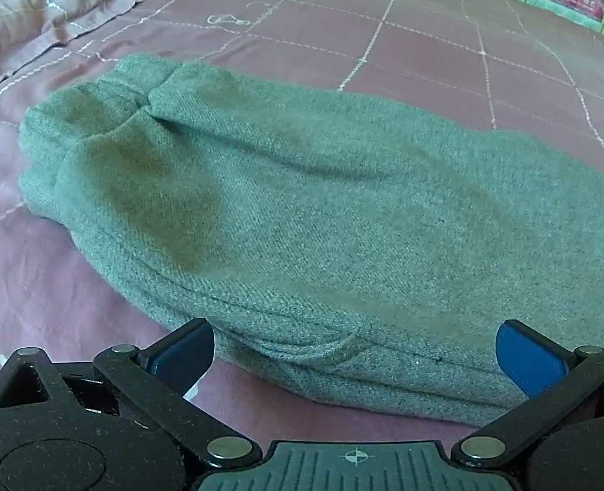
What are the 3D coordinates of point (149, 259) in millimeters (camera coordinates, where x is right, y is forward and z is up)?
(-56, 153, -6)

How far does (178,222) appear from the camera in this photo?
0.189m

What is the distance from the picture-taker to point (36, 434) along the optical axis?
0.197 ft

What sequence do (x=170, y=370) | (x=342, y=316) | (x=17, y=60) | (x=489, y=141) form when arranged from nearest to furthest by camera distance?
(x=170, y=370) → (x=342, y=316) → (x=489, y=141) → (x=17, y=60)

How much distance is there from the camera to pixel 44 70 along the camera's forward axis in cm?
33.4

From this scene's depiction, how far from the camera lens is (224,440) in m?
0.067

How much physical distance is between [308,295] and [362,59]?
1.162 feet

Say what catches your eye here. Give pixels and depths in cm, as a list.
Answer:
- pink pillow (11, 17): 34.5 cm
- pink bedspread (444, 34): 53.7 cm

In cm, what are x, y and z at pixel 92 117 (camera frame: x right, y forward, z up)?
(-10.8, 19.6, 6.2)

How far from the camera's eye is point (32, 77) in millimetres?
322

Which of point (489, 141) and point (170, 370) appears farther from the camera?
point (489, 141)

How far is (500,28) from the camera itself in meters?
0.651

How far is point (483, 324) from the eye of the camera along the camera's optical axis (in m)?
0.182

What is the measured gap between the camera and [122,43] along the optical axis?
395mm

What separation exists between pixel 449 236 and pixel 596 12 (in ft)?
6.199

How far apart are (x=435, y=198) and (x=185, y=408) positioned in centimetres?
20.3

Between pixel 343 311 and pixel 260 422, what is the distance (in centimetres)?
5.1

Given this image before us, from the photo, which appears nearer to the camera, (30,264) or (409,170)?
(30,264)
